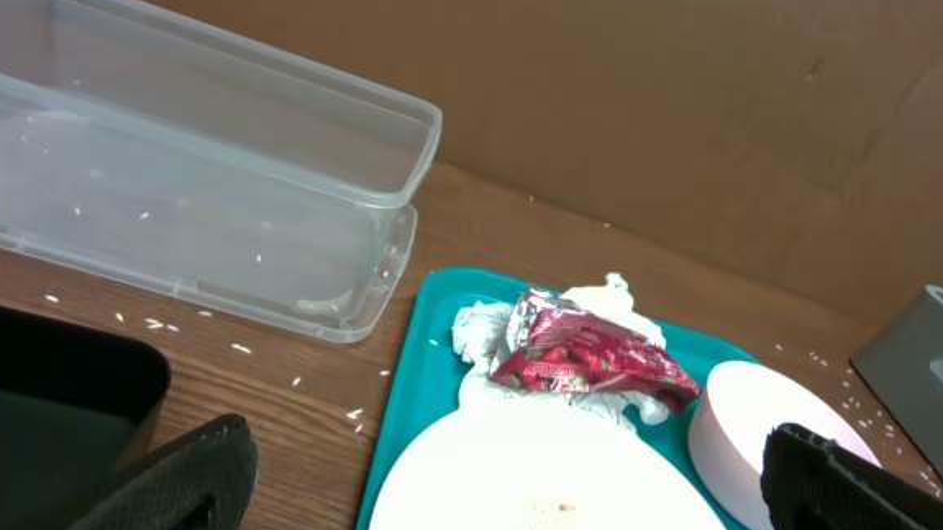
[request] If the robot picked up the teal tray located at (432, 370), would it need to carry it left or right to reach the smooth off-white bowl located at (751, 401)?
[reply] Right.
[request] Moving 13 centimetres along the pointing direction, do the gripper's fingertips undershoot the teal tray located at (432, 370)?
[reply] Yes.
